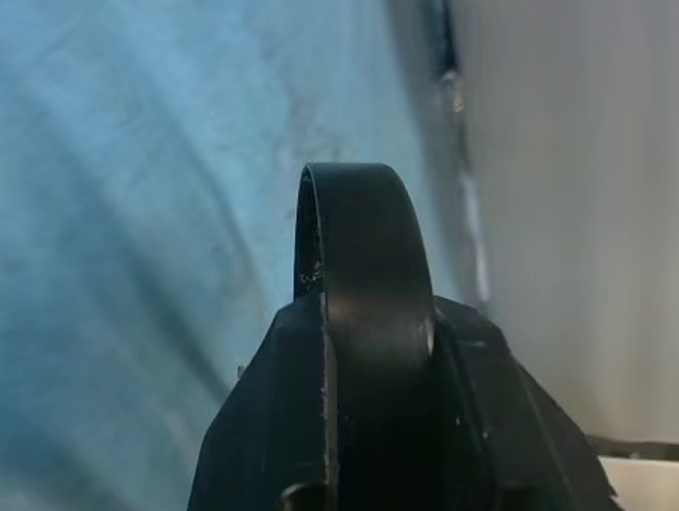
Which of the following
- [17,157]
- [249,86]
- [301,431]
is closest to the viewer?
[301,431]

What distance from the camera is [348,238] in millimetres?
91

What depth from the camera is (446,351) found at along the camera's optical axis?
7.7 cm

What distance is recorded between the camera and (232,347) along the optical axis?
0.159 meters

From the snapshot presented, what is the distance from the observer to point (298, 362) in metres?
0.072

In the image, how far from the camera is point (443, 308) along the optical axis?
0.287 ft

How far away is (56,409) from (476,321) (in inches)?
2.74

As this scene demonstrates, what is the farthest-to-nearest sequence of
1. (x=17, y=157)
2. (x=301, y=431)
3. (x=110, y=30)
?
(x=110, y=30), (x=17, y=157), (x=301, y=431)

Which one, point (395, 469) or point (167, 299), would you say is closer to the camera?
point (395, 469)

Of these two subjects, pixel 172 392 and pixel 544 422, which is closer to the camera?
pixel 544 422

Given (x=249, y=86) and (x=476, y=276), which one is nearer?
(x=249, y=86)

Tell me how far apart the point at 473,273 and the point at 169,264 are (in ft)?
2.409

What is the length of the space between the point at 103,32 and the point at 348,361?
0.304 ft

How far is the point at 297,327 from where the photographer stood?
3.13 inches

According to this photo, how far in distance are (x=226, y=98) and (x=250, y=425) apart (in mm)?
134

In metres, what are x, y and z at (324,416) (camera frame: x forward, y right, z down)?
(0.064, -0.002, 0.017)

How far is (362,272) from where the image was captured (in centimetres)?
8.6

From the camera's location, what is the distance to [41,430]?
9.3cm

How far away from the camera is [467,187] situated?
0.767m

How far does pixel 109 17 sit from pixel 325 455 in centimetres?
11.0

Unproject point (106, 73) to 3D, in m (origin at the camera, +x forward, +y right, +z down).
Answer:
(0.124, -0.049, -0.038)

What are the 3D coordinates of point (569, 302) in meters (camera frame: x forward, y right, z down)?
(0.819, 0.312, 0.064)

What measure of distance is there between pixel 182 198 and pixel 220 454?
93mm
